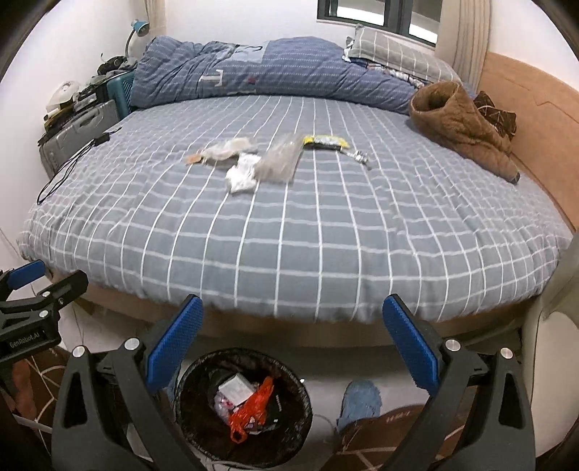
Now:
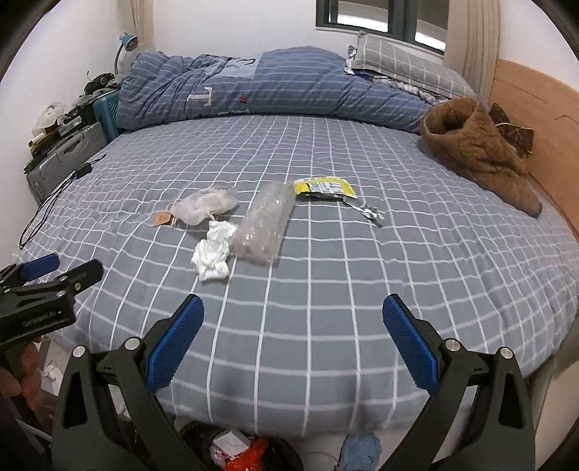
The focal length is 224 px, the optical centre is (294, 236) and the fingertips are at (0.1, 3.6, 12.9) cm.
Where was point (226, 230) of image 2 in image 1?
[252, 160]
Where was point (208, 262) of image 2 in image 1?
[237, 181]
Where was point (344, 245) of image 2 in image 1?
[342, 176]
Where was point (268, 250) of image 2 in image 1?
[285, 172]
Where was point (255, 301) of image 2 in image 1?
[276, 203]
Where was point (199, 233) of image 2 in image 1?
[225, 168]
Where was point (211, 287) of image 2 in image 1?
[241, 197]
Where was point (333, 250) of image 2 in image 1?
[333, 178]
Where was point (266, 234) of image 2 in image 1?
[284, 161]
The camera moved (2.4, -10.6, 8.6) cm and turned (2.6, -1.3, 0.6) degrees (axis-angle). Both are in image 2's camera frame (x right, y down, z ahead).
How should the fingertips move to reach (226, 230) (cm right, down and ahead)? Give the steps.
Same point in image 1: (252, 160)
Lens distortion: too large to triangulate
Depth by eye ≈ 28.1 cm
Right of the camera ≈ -8.9 cm
Down from the camera ≈ -0.7 cm
From the fingertips = (right, down, depth) − fingertips = (-8.9, -0.7, 28.1) − (0.1, 3.6, 12.9) = (-9.0, -4.3, 15.2) cm
Would closing now pinch that exact spot? no
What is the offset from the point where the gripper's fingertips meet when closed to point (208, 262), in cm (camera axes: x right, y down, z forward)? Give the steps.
Same point in image 1: (237, 181)
Lens distortion: too large to triangulate
Depth by eye ≈ 26.3 cm
Right of the camera ≈ -10.8 cm
Down from the camera ≈ 3.3 cm
From the fingertips = (right, down, depth) − fingertips = (-10.8, 3.3, 26.3) − (0.1, 3.6, 12.9) = (-10.9, -0.3, 13.4) cm
Would closing now pinch that exact spot? no
